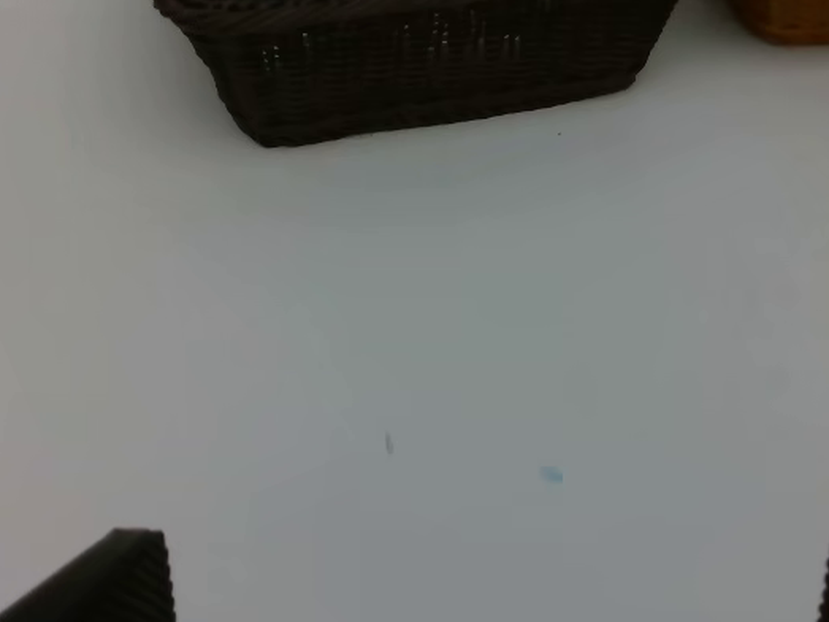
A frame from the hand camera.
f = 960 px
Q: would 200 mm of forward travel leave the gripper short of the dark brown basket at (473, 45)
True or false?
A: True
